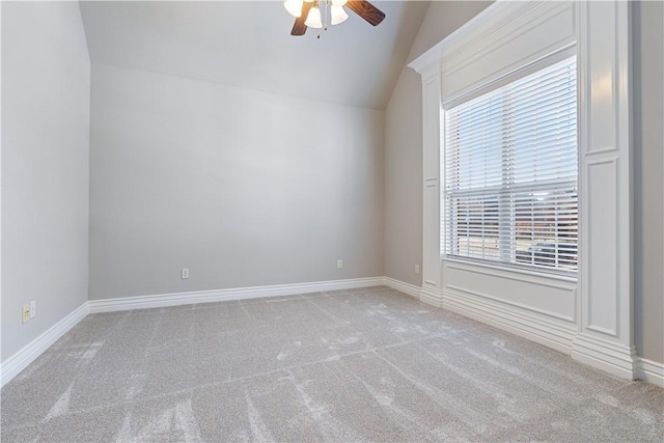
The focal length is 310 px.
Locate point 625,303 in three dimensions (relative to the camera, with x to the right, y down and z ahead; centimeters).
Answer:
(191, 53, 204)

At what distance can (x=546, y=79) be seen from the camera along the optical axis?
2.63 metres

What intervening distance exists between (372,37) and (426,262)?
290 centimetres

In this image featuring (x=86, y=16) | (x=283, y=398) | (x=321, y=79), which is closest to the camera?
(x=283, y=398)

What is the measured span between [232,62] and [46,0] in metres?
1.69

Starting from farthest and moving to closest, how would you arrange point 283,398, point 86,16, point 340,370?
point 86,16 > point 340,370 > point 283,398

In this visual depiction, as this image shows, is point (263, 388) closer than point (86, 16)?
Yes

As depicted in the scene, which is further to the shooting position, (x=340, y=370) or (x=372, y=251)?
(x=372, y=251)

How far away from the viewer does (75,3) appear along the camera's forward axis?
2.95m

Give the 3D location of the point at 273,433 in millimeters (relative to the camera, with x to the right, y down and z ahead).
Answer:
(-278, 1004, 1483)

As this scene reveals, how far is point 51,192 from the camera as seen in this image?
99.7 inches

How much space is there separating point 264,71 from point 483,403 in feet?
13.1

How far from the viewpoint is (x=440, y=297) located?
3.62m

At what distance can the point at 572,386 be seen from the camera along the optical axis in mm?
1890

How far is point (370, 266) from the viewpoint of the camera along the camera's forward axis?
15.7 ft

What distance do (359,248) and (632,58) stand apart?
3431 mm

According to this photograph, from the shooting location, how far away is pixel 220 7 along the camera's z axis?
10.7 ft

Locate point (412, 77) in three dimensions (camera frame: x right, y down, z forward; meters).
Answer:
(1.08, -1.94, 4.20)

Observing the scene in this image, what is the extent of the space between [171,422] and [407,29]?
4.55 metres

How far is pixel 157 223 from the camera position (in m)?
3.62

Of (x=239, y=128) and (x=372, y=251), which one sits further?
(x=372, y=251)

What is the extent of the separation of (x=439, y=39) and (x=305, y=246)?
3.07m

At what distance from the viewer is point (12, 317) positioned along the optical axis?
202 cm
